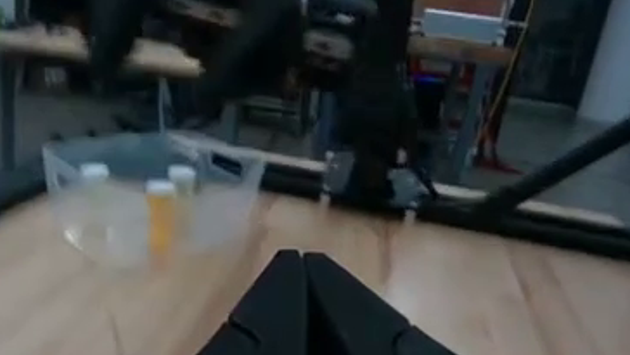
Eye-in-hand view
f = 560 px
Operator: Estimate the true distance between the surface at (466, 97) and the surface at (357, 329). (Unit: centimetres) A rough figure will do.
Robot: Approx. 264 centimeters.
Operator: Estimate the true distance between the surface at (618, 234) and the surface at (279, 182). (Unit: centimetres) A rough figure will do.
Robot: Approx. 42 centimeters.
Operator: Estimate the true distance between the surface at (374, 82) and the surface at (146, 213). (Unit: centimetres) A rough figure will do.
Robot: Approx. 31 centimeters.
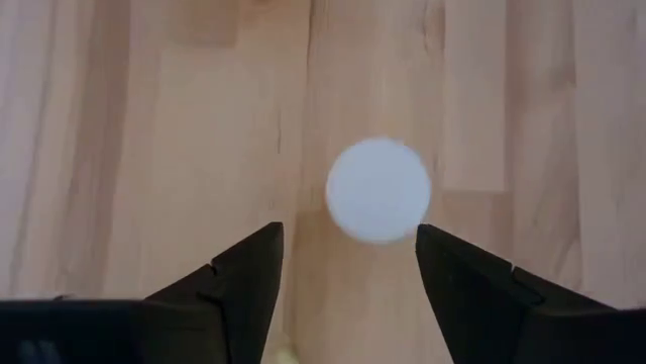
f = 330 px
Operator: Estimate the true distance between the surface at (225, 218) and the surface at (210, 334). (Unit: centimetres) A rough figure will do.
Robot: Approx. 15 centimeters.
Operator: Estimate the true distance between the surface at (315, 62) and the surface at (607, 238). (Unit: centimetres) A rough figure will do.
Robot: Approx. 22 centimeters.
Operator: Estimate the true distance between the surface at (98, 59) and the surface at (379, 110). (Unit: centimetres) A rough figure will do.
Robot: Approx. 18 centimeters.
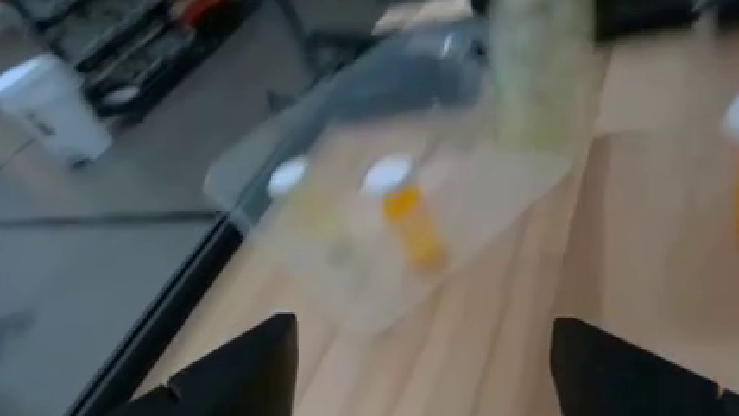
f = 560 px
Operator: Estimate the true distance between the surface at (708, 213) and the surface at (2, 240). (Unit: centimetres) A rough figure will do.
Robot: Approx. 369 centimeters.
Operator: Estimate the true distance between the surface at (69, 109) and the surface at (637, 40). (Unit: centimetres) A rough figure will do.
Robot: Approx. 373 centimeters.
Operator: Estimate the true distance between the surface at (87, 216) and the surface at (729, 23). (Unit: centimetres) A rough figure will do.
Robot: Approx. 311 centimeters.
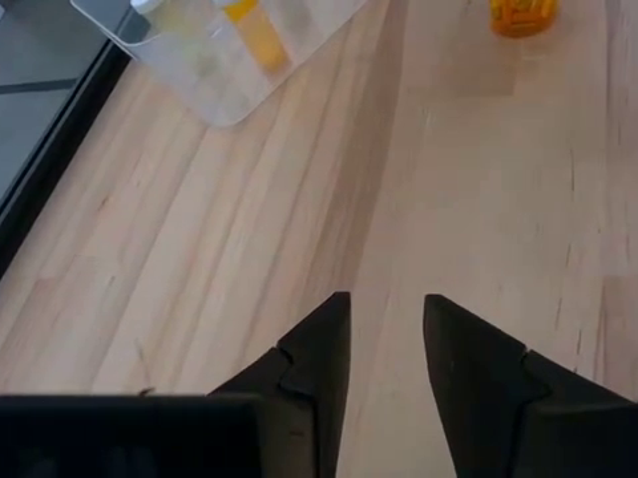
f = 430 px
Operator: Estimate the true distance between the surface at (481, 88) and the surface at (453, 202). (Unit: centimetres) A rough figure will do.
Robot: Approx. 8 centimeters.
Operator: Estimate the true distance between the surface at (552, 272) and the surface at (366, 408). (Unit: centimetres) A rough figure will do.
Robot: Approx. 10 centimeters.
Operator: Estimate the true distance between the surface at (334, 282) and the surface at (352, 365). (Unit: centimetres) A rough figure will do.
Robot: Approx. 4 centimeters.
